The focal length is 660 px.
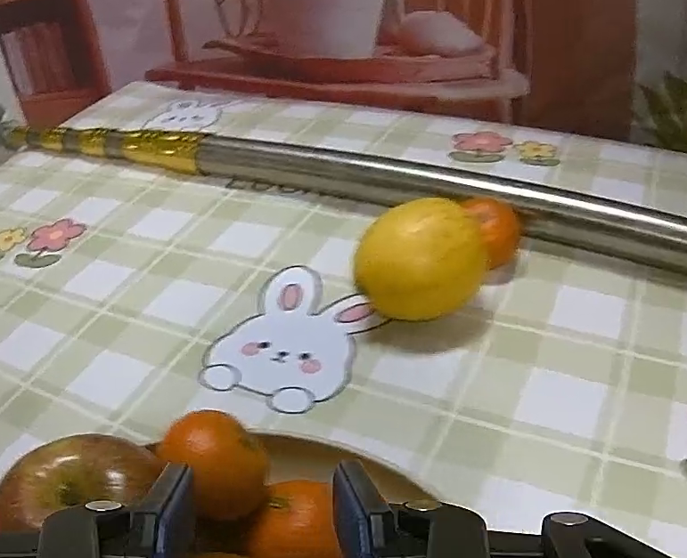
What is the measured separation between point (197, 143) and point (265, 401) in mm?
236

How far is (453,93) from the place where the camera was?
0.703 metres

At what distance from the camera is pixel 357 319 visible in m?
0.327

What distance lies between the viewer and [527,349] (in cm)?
29.9

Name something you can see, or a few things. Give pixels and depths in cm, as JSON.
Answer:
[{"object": "small orange tangerine", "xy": [495, 230], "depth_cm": 33.2}]

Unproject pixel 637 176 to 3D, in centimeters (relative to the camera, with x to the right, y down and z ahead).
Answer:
(19.9, -7.0, 41.7)

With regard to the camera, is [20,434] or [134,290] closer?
[20,434]

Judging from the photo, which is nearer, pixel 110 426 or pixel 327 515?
pixel 327 515

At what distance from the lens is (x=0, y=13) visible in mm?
827

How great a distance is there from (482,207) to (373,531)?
0.856 feet

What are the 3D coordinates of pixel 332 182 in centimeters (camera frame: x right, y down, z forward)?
(-0.6, -6.0, 41.3)

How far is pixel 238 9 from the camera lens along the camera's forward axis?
72.9 centimetres

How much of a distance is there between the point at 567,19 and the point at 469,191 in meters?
0.356

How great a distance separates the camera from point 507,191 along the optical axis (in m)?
0.358

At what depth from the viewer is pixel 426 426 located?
10.59 inches

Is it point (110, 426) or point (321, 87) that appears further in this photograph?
point (321, 87)

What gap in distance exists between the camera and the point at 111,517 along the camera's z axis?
0.311 ft

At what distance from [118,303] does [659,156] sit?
1.246 ft
